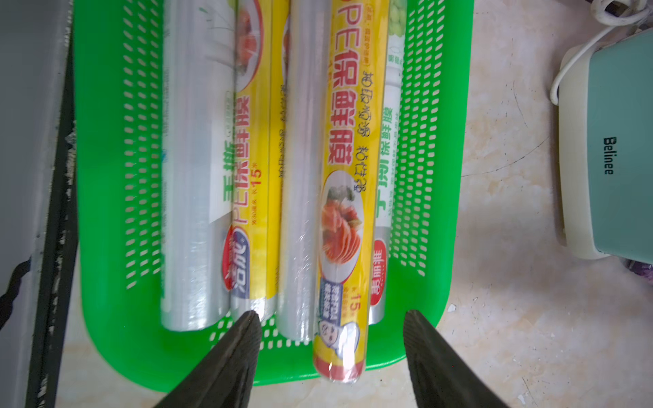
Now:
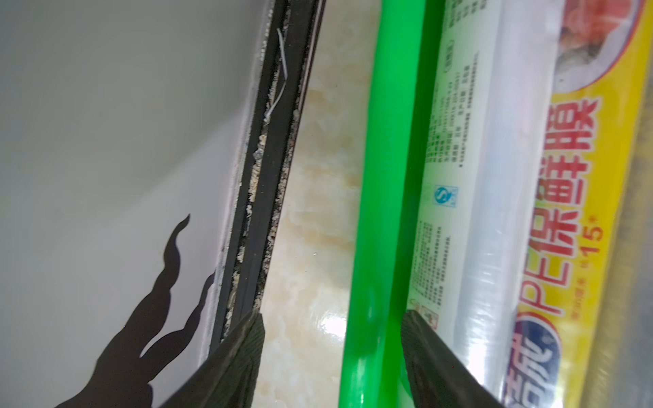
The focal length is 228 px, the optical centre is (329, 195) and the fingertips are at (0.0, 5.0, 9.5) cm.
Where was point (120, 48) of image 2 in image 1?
out of view
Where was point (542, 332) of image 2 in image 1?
[241, 235]
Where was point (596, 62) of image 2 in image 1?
[246, 75]
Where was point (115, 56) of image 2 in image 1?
out of view
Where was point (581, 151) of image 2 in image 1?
[245, 126]
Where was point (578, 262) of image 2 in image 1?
[251, 191]
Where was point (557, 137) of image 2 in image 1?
[237, 118]
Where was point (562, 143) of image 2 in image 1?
[239, 122]
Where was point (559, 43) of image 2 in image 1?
[234, 61]
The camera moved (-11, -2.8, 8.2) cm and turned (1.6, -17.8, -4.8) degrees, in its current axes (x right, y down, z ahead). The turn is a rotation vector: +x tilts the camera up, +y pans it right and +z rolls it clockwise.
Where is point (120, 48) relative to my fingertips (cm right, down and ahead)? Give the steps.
In image 1: out of view, so can't triangulate
Estimated depth ≈ 11.5 cm
Right of the camera ≈ -10.6 cm
Down from the camera ≈ -7.0 cm
Offset = (right, down, depth) - fingertips = (-10.6, -7.0, 11.5) - (0.0, 5.0, 9.5) = (-10.6, -12.0, 2.0) cm
Would the fingertips close on that exact spot? no
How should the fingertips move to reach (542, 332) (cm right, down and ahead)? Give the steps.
In image 1: (241, 235)
Lens distortion: small
With the camera's turn undone = (241, 235) rotated by (-1.6, 17.8, 4.8) degrees = (313, 235)
Parallax in x = 313 - 542 = -229 px
Pixels from centre = 313 - 329 = -16 px
Depth = (focal length * move right - pixels from centre * move ahead) / parallax = (228 * (-11) - (-16) * 8.2) / (-229) = (-2508 - (-131.2)) / (-229) = -2376.8 / (-229) = 10.4 cm
Right of the camera ≈ 9.8 cm
Down from the camera ≈ 5.9 cm
Offset = (right, down, depth) - fingertips = (9.8, 5.9, 10.4) - (0.0, 5.0, 9.5) = (9.8, 0.9, 0.9) cm
Would the fingertips close on that exact spot? no
